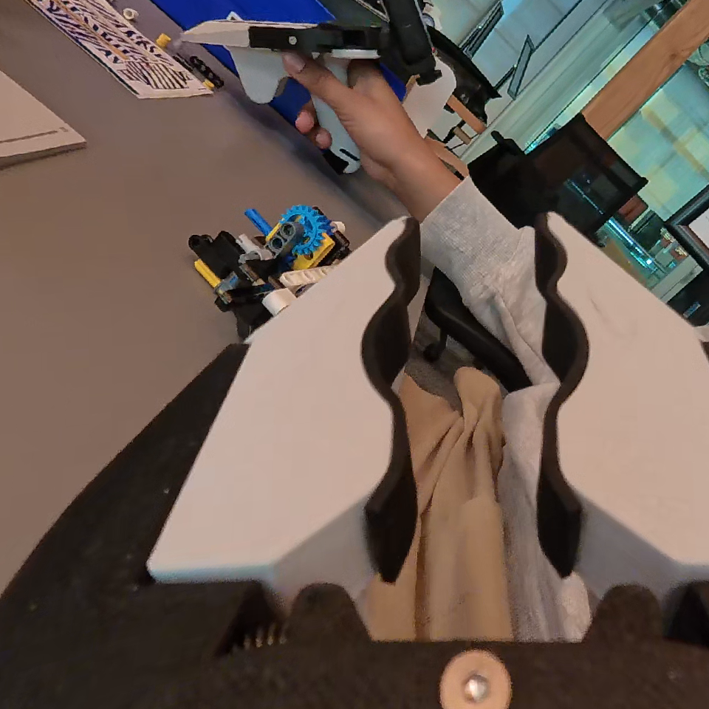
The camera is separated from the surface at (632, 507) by 6.7 centimetres.
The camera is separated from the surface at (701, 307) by 80.2 centimetres.
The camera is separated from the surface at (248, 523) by 7.5 centimetres.
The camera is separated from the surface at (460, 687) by 5.4 centimetres.
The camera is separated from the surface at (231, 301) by 22.3 centimetres.
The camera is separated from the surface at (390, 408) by 8.5 centimetres.
